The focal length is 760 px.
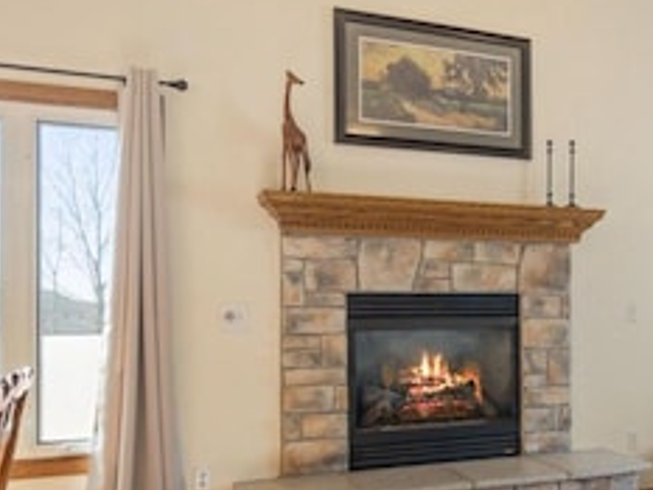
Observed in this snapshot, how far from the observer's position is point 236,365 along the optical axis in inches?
157

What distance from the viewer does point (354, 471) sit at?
3.97 meters

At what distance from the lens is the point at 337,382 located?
4.02m

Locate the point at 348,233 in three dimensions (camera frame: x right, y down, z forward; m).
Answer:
(0.15, -0.05, 4.08)

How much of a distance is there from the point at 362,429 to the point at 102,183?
1736 millimetres

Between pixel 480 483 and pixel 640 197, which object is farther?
pixel 640 197

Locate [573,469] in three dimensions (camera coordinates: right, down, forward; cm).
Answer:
(130, 119, 379)

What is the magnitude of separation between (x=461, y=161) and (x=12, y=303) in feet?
7.43

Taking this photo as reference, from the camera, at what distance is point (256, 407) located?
398cm

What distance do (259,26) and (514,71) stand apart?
141cm

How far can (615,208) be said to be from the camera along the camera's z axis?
176 inches

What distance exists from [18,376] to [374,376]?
7.50ft

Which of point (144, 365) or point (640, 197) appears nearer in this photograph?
point (144, 365)

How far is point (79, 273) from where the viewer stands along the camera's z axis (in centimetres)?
397

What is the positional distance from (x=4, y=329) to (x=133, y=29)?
1.48 metres

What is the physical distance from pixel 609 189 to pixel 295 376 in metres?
2.18

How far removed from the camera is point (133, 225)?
12.4 feet

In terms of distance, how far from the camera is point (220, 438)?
3928 millimetres

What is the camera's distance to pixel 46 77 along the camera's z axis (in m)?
3.90

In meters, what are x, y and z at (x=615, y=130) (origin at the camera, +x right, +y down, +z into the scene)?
(1.79, -0.72, 4.49)
